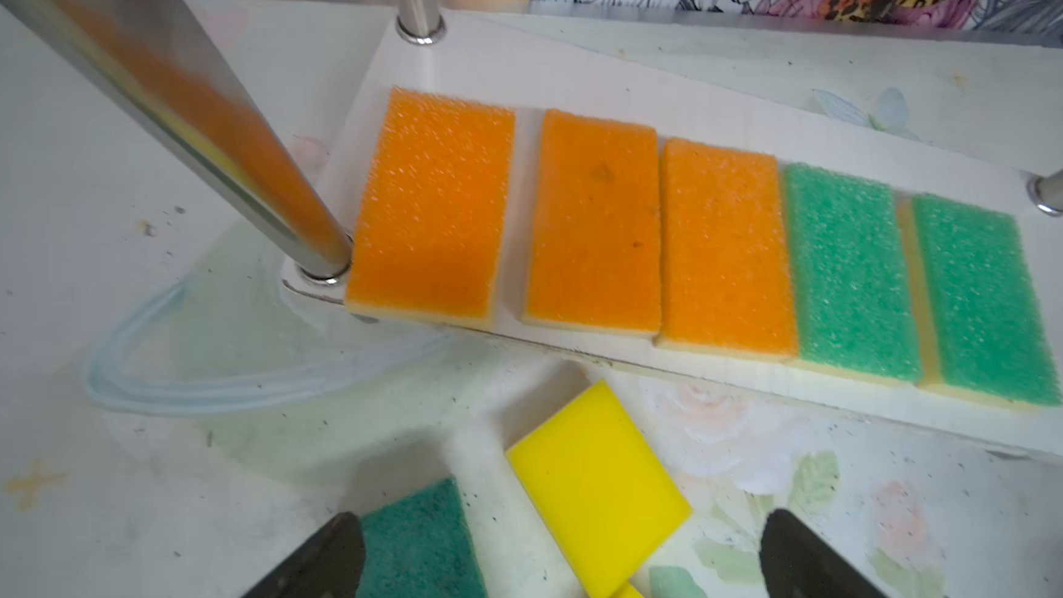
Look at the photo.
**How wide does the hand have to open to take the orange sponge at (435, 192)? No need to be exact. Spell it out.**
Sixty-seven millimetres

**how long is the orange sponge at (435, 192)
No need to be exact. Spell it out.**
One hundred fifteen millimetres

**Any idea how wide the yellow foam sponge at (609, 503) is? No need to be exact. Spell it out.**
Sixty-nine millimetres

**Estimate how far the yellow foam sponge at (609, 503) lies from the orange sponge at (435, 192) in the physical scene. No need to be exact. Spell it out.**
One hundred seventy-eight millimetres

